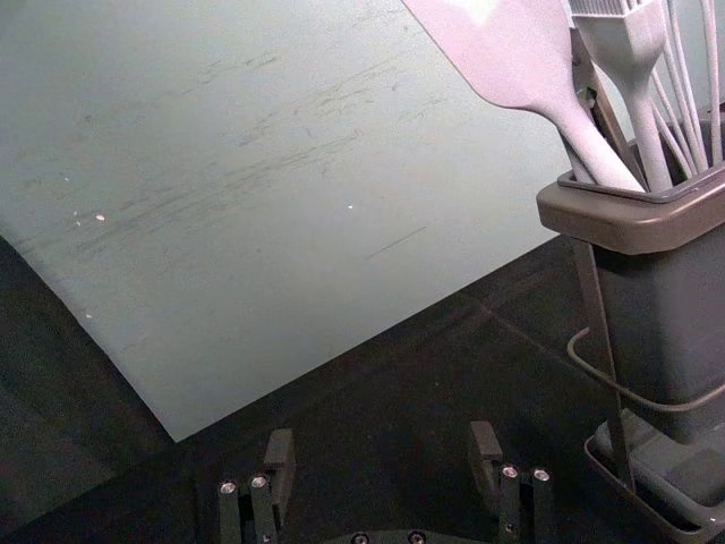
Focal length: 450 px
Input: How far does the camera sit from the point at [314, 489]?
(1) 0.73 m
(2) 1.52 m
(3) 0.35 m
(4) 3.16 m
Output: (3)
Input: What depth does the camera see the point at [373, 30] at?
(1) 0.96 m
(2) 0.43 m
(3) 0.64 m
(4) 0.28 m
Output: (3)
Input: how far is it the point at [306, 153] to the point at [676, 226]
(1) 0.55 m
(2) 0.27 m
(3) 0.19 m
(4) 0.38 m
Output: (1)
